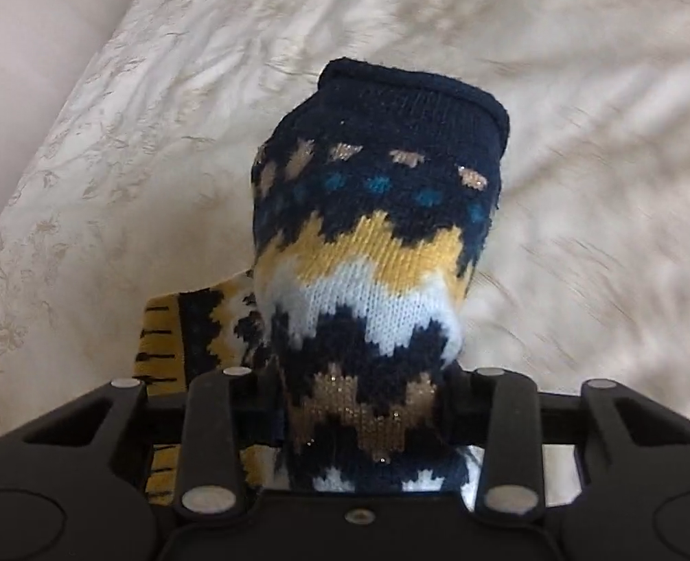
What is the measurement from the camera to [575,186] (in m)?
0.285

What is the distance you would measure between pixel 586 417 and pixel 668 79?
29.0 cm

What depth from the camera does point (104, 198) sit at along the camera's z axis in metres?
0.590

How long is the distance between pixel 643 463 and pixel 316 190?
88mm

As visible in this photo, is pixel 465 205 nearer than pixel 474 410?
No

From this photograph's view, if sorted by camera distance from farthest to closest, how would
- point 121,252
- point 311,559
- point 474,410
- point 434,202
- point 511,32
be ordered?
point 121,252
point 511,32
point 434,202
point 474,410
point 311,559

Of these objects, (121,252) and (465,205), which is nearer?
(465,205)

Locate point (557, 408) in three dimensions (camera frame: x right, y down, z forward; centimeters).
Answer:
(4.0, 2.5, 9.0)

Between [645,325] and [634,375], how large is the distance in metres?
0.027

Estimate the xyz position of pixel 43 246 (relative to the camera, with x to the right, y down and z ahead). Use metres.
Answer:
(-0.413, -0.039, 0.616)

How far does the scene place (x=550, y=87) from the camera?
1.038 ft

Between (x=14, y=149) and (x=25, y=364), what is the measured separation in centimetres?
108.0

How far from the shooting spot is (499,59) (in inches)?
13.86

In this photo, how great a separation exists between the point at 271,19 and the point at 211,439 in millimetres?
591

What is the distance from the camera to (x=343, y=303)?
10.8 cm

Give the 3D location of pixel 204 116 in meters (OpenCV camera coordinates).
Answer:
(-0.158, -0.181, 0.537)

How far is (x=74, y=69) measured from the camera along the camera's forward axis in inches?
56.17

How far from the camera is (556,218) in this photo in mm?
286

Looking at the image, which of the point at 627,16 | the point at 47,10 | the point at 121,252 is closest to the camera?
the point at 627,16

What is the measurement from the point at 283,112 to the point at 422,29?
153 millimetres

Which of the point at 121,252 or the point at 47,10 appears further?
the point at 47,10

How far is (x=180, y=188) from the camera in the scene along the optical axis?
50.0cm

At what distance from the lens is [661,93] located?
0.267 m
